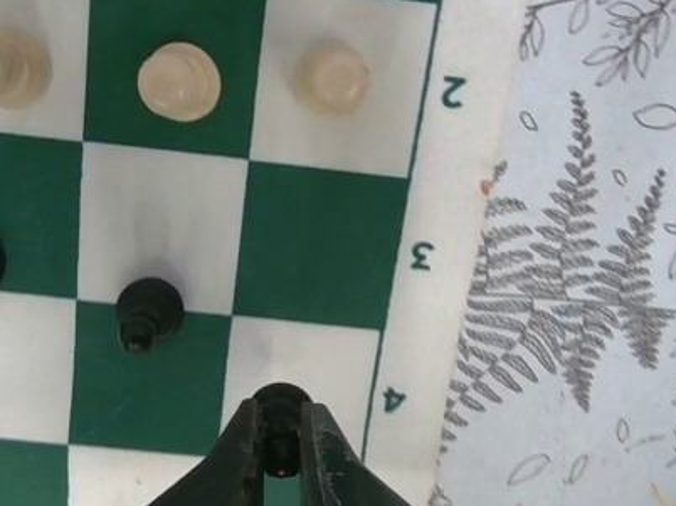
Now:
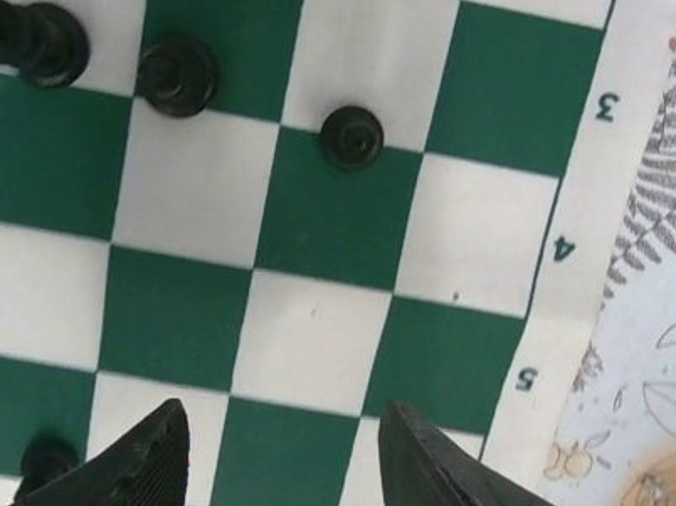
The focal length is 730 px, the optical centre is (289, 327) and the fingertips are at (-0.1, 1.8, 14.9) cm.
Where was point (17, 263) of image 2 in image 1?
out of view
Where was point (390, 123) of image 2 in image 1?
[191, 290]
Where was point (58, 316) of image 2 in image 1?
out of view
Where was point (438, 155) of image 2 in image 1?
[247, 317]
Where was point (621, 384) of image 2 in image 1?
out of view
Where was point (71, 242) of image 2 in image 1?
out of view
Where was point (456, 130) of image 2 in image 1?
[263, 291]
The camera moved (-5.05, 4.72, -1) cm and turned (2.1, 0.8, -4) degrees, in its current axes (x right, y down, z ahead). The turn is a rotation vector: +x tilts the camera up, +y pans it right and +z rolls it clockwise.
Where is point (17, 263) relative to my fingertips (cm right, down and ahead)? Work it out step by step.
Match in image 1: out of view, so can't triangulate
Estimated depth ≈ 19.0 cm
Right of the camera = (x - centre x) * depth / focal length = (17 - 289) * 19.0 / 730 = -7.1 cm
Down from the camera = (y - centre y) * depth / focal length = (263 - 327) * 19.0 / 730 = -1.7 cm
From the fingertips = (right, down, depth) - fingertips = (-7.1, -1.7, 19.0) - (-0.1, 1.8, 14.9) = (-7.0, -3.5, 4.1) cm
Between the fingers? no
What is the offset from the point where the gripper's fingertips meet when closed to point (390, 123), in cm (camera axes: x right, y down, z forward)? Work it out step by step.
Match in image 1: (191, 290)
Lens distortion: small
Without the rotation = (191, 290) rotated by (-2.1, -0.8, 4) degrees = (183, 310)
Shift in x = 183 - 390 = -207 px
Pixels from centre = 183 - 289 = -106 px
Depth = (focal length * move right - pixels from centre * move ahead) / shift = (730 * (-5.05) - (-106) * (-1)) / (-207) = (-3686.5 - 106) / (-207) = -3792.5 / (-207) = 18.3 cm
Right of the camera = (x - centre x) * depth / focal length = (390 - 289) * 18.3 / 730 = 2.5 cm
Down from the camera = (y - centre y) * depth / focal length = (123 - 327) * 18.3 / 730 = -5.1 cm
From the fingertips = (right, down, depth) - fingertips = (2.5, -5.1, 18.3) - (-0.1, 1.8, 14.9) = (2.6, -6.9, 3.4) cm
Between the fingers? no
